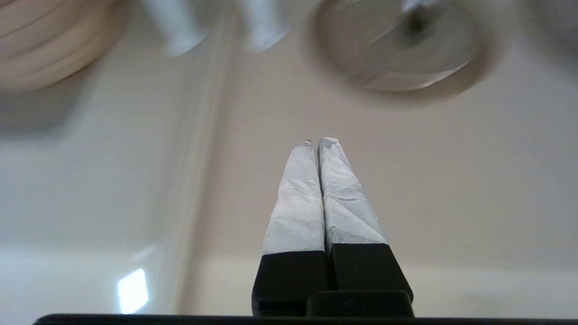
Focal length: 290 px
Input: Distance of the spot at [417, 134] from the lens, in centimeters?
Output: 40.7 cm
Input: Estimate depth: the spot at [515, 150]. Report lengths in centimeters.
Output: 37.8 cm
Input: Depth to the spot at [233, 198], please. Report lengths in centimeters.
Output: 39.7 cm
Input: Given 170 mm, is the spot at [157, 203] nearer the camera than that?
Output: no
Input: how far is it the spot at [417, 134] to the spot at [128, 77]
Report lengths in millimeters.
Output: 473 mm
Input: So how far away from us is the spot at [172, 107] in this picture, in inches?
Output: 18.9 in
